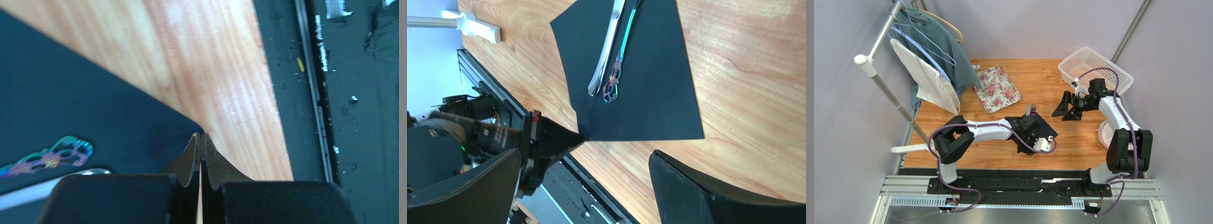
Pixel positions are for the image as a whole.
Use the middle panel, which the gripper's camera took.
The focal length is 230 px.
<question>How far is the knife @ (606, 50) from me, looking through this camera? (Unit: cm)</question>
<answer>29.1 cm</answer>
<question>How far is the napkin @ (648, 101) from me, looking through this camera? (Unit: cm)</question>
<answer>27.0 cm</answer>
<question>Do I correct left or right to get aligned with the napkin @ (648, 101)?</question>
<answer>Right</answer>
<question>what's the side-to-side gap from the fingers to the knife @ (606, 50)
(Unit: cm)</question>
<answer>Right by 2.8 cm</answer>
